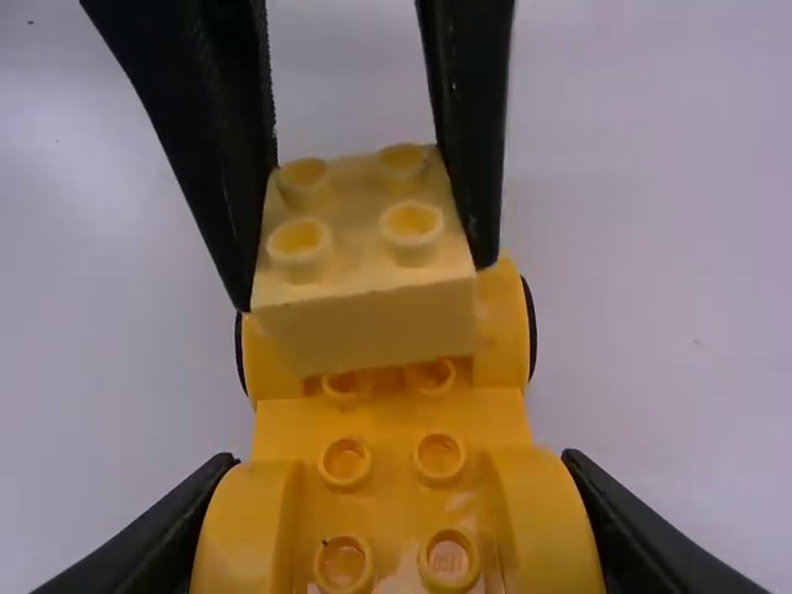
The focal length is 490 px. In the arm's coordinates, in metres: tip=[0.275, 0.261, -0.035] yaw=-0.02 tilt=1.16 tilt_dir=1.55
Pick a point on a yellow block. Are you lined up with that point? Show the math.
Yellow block: at (364, 284)
Where the gripper would land if it went straight down: (401, 480)
Error right in the image ≈ -0.004 m
Error up in the image ≈ 0.014 m
Image right, in the arm's axes = (cos(yaw), sin(yaw)) = (cos(-0.02), sin(-0.02)) = (1.000, -0.020)
Image up, in the arm's axes = (-sin(yaw), cos(yaw)) = (0.020, 1.000)
Move = error right · image right + error up · image up = -0.004 · (1.000, -0.020) + 0.014 · (0.020, 1.000) = (-0.004, 0.014) m
Goal = tip + move = (0.275, 0.261) + (-0.004, 0.014) = (0.271, 0.275) m
Length of the move = √((-0.004)² + 0.014²) = 0.015 m
Lined up (within 0.02 m)? 0.015 < 0.02, so yes
